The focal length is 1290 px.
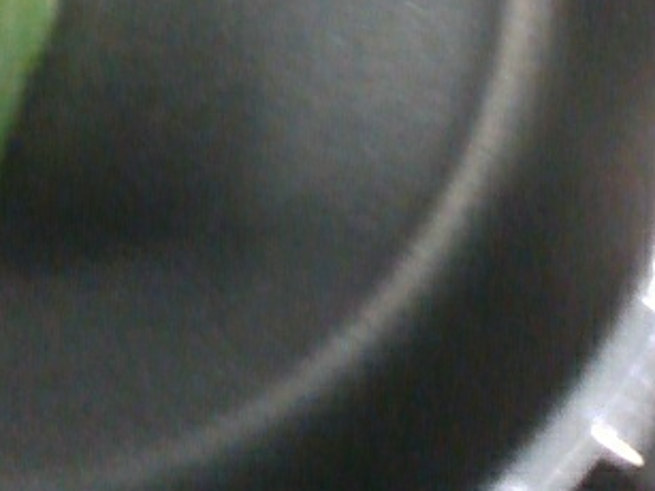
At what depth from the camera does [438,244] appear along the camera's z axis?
19.8 centimetres

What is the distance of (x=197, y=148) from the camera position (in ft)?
0.657

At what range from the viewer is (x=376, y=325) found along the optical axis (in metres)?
0.198

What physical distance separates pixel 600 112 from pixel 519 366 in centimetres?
3.8

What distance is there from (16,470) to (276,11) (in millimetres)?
81

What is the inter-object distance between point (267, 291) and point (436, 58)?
1.75 inches

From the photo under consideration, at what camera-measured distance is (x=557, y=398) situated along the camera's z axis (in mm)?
168

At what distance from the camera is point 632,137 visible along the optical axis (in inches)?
6.99

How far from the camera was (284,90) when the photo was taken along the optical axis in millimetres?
200

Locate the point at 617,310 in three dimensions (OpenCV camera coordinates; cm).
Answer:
(3.7, 0.8, 16.9)

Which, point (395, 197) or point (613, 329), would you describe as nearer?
point (613, 329)

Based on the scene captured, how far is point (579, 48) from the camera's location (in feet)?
0.625

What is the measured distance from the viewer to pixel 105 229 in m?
0.201

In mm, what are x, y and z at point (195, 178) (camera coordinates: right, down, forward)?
(-21, -10, 200)

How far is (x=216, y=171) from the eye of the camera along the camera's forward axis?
200 mm

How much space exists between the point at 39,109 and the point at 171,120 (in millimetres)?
21

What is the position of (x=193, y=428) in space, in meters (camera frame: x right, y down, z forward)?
(-0.021, 0.028, 0.200)

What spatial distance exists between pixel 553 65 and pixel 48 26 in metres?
0.074

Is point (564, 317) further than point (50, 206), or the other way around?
point (50, 206)
